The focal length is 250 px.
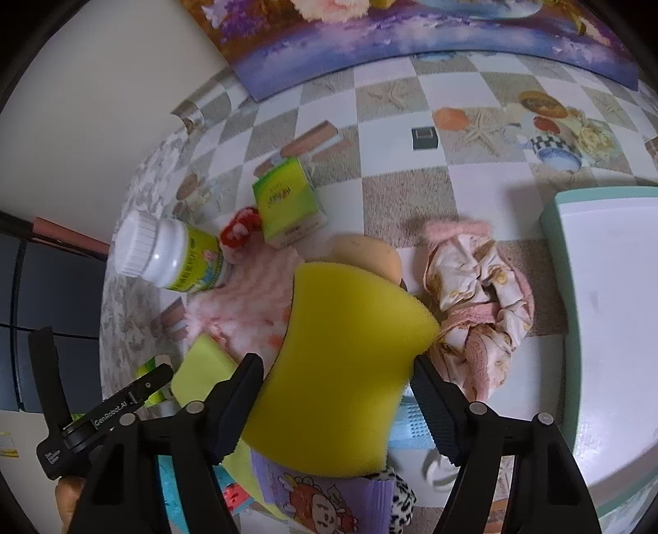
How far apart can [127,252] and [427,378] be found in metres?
0.193

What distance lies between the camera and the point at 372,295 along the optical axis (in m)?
0.110

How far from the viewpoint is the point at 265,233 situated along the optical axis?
183mm

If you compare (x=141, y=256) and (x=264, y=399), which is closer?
(x=264, y=399)

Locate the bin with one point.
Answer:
(609, 312)

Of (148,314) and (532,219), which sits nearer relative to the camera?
(532,219)

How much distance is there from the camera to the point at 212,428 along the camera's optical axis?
6.2 centimetres

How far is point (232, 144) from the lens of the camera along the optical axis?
26.6 cm

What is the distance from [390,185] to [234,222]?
12.2cm

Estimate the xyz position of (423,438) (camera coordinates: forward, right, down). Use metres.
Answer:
(0.117, 0.050, 0.084)

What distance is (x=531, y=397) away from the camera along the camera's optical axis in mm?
110

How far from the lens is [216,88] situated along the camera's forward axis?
10.78 inches

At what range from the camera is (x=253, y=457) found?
13.1 centimetres

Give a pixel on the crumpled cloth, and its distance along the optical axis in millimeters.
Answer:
(481, 296), 118 millimeters

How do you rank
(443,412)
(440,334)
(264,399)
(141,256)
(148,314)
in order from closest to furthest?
(443,412) < (264,399) < (440,334) < (141,256) < (148,314)

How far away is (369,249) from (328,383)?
0.090m

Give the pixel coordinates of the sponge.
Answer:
(350, 370)

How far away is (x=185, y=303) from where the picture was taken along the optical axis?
247 mm

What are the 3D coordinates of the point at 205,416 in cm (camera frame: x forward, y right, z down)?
(6.5, -4.0, 4.0)

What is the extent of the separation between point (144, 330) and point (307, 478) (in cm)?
31.8
